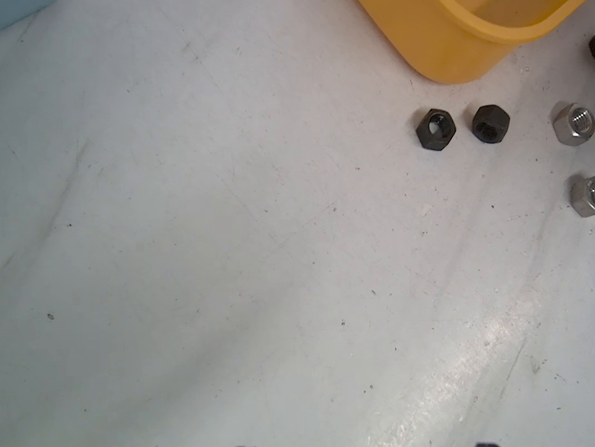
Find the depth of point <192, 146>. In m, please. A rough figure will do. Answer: Its depth is about 0.21 meters.
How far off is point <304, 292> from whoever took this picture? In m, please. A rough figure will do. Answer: Maybe 0.20 meters.
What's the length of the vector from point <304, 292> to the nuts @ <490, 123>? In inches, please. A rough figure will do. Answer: Straight line: 6 inches.
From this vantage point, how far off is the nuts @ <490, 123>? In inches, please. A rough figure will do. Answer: It's about 9 inches away.
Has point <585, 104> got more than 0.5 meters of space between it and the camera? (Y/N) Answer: N.
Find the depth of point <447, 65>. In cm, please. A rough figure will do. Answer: The camera is 21 centimeters from point <447, 65>.
